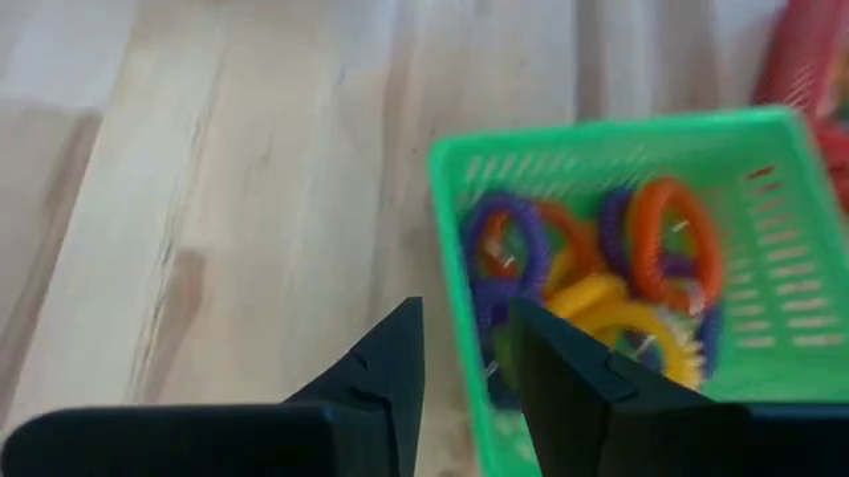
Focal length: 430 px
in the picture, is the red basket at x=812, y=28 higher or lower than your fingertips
Higher

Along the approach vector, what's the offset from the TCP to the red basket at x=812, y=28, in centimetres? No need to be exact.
14 cm

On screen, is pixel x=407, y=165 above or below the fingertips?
Above

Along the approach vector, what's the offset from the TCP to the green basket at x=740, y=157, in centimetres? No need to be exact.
9 cm

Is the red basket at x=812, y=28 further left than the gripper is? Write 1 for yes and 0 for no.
0

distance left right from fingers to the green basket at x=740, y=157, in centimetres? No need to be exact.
Right by 12 cm

